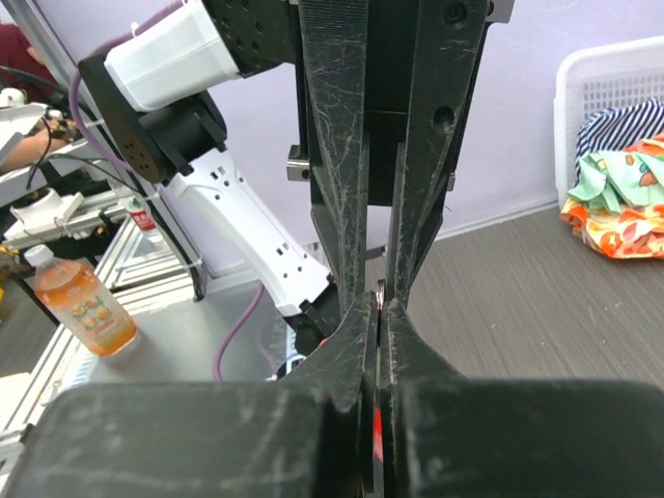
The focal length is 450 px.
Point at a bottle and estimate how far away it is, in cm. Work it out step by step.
Pixel: (72, 291)
Endpoints: (32, 248), (123, 348)
Size in pixels = √((123 - 32)² + (348 - 248)²) = 135 px
Physical size ≈ 20.3 cm
Depth = focal length · physical size / size in pixels = 450 · 20.3 / 135 = 67.7 cm
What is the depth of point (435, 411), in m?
0.034
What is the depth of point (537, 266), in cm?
68.0
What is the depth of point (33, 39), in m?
0.559
